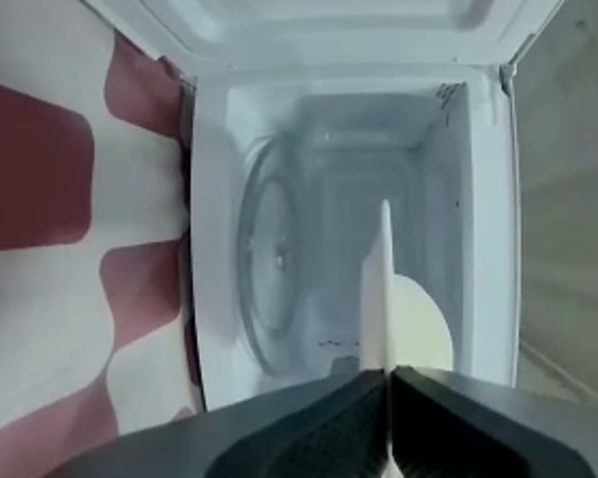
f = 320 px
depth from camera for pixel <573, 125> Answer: Roughly 2.41 metres.
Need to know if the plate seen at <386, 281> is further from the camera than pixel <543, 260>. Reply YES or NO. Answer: NO
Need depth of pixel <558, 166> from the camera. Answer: 2.77 metres, roughly.
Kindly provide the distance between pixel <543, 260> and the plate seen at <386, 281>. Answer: 4.26 metres
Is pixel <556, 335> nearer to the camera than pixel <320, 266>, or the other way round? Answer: That would be pixel <320, 266>.
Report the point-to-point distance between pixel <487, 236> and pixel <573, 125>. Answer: Straight line: 3.64 metres.
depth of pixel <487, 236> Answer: The camera is 0.19 metres from pixel <487, 236>.
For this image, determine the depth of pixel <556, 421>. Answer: Estimated at 0.05 metres.
